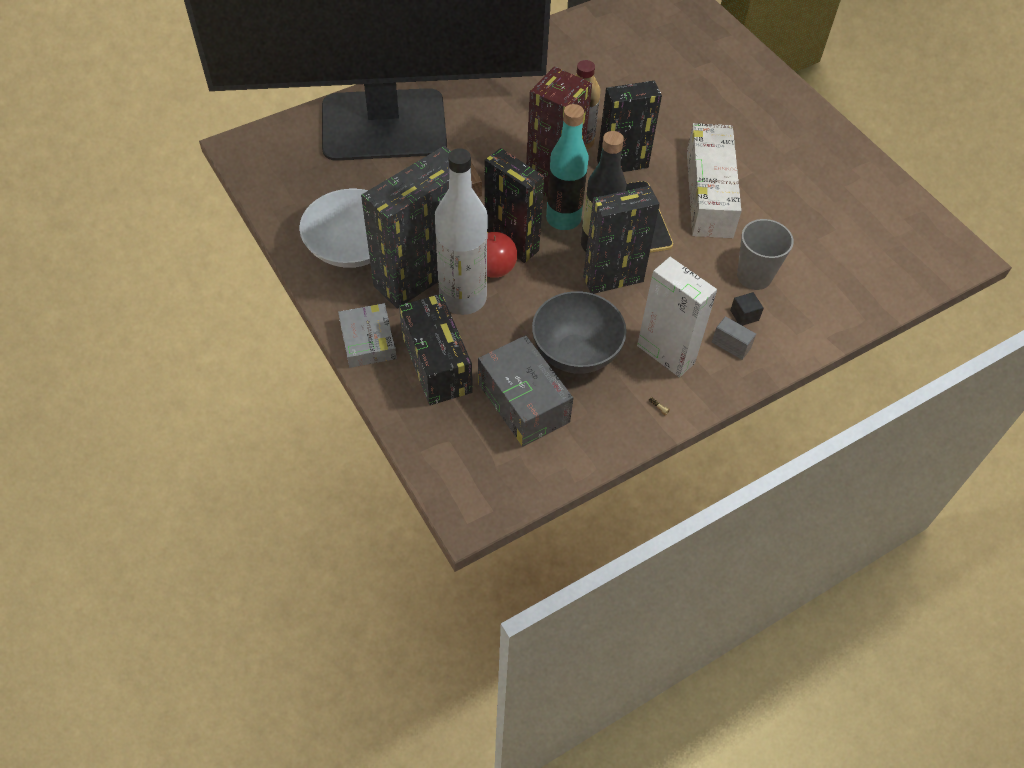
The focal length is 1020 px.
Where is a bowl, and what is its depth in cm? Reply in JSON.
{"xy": [578, 331], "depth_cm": 159.1}
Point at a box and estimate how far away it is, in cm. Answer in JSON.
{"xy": [406, 227], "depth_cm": 148.7}
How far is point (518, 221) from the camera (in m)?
1.605
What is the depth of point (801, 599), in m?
2.055
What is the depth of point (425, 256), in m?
1.571
